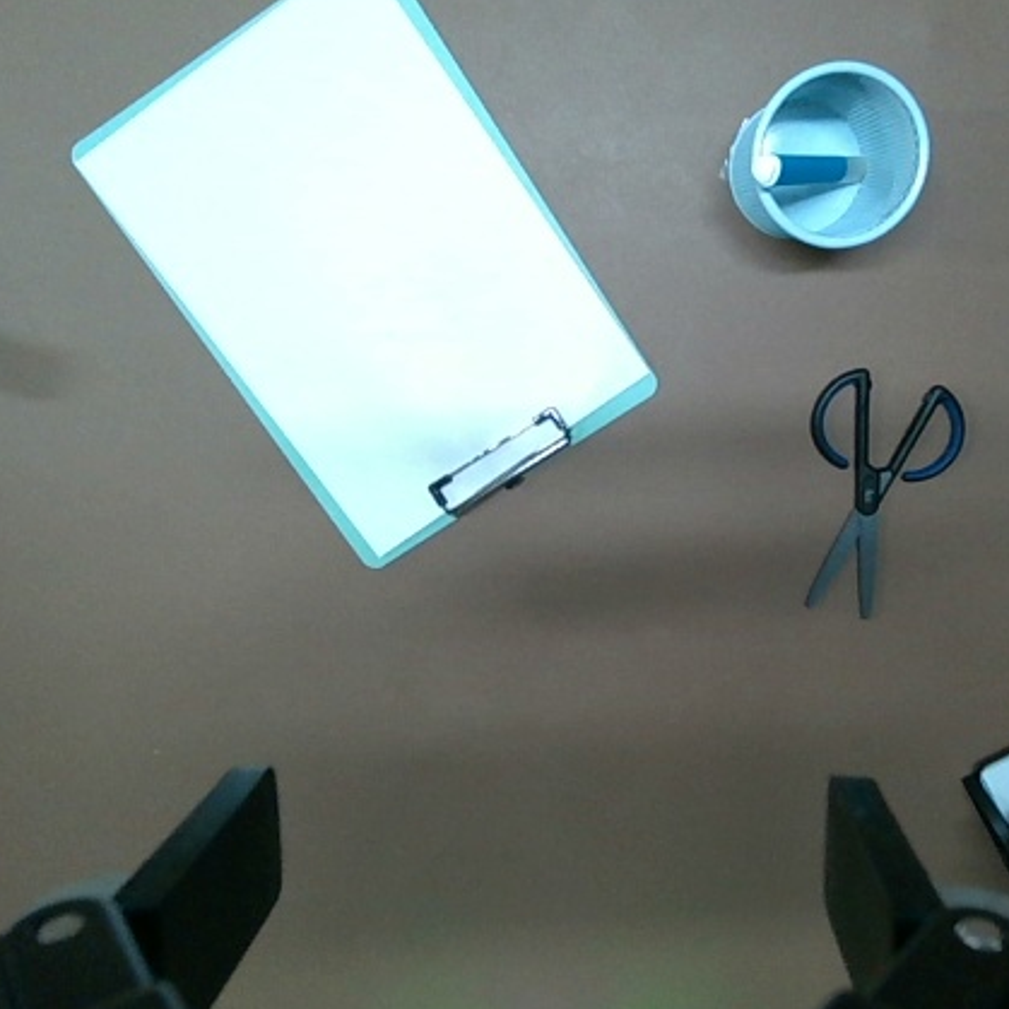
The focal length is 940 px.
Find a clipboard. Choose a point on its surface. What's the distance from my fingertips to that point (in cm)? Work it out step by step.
Where the fingertips would meet: pixel (561, 799), depth ≈ 16.4 cm
Clipboard: pixel (319, 189), depth ≈ 55.4 cm
Ahead = object depth - fingertip depth = 55.4 - 16.4 = 39.0 cm
Right of the fingertips ≈ -17.0 cm
Down from the fingertips ≈ -22.1 cm
Total distance = √(ahead² + right² + down²) = √(39.0² + (-17.0)² + (-22.1)²) = 47.9 cm
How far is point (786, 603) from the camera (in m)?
0.615
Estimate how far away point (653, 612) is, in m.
0.614
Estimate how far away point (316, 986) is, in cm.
66.4
